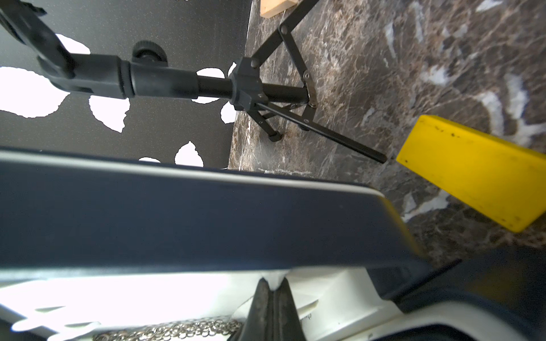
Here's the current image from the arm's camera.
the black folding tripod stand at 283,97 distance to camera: 17.5 cm
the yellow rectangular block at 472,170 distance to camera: 9.2 cm
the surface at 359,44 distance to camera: 15.3 cm
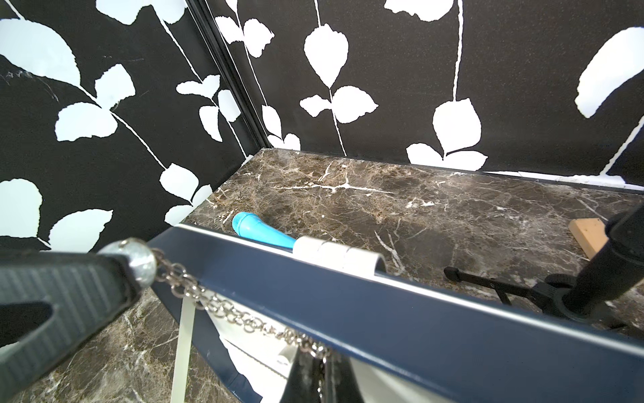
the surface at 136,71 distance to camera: 46.5 cm
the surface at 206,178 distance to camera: 62.3 cm
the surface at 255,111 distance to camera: 66.9 cm
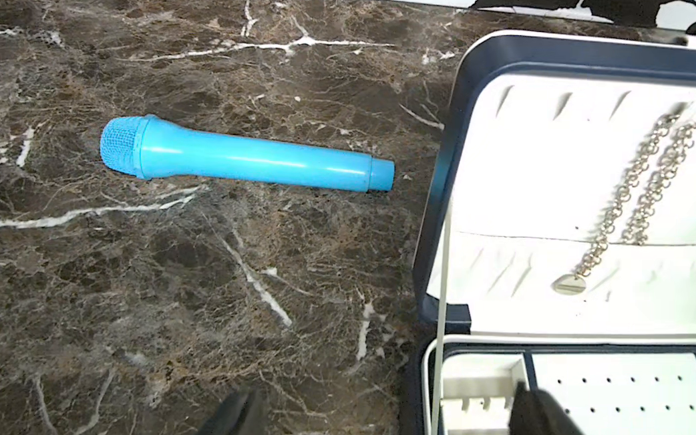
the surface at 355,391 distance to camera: 31.8 cm
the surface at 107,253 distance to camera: 35.8 cm
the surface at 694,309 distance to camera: 27.4 cm
